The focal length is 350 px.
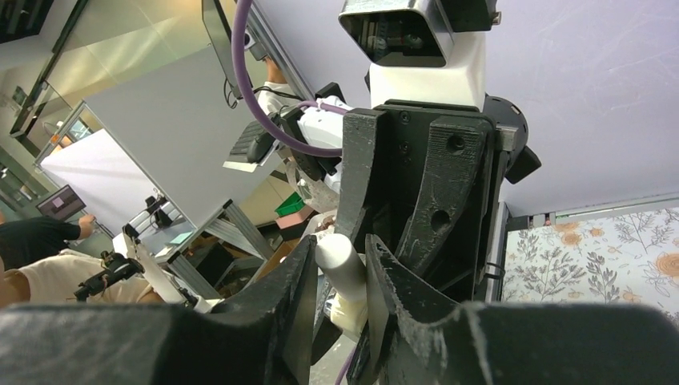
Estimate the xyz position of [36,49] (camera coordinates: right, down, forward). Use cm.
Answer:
(-314.4, -150.8, 352.0)

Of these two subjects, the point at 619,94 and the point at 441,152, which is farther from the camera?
the point at 619,94

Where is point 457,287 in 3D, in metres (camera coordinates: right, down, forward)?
(0.058, 0.046, 0.173)

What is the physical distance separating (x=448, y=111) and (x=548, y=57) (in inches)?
21.15

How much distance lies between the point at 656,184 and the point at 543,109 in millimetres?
238

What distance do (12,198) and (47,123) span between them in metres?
1.00

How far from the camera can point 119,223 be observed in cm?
307.4

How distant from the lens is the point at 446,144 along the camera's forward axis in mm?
145

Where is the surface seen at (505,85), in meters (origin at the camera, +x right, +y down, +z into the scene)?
(0.293, -0.199, 0.619)

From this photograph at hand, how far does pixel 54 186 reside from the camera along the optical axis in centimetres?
294.8

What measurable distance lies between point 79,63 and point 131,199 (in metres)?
1.67

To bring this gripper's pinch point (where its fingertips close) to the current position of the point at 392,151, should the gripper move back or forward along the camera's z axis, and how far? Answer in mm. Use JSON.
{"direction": "forward", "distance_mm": 29}

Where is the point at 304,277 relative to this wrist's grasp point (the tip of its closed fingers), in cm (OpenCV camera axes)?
(-1.0, 0.6, -4.7)

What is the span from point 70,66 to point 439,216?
4.65 metres

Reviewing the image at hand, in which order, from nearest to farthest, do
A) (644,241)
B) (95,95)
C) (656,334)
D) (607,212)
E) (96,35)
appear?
(656,334)
(644,241)
(607,212)
(95,95)
(96,35)

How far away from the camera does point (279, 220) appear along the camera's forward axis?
2.60 metres

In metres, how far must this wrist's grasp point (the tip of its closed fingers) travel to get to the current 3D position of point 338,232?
0.03

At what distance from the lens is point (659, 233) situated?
0.51 m

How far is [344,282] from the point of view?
136 millimetres

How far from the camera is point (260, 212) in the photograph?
303.0 centimetres

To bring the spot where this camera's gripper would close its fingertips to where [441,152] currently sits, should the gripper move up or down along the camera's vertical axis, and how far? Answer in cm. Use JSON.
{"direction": "up", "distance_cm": 3.7}

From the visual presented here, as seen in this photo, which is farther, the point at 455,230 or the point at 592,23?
the point at 592,23

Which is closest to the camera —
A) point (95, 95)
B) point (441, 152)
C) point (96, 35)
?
point (441, 152)

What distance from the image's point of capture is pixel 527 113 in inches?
24.92

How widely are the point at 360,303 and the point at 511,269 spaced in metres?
0.55

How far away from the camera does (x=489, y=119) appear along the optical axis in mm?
143

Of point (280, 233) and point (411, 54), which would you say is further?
point (280, 233)
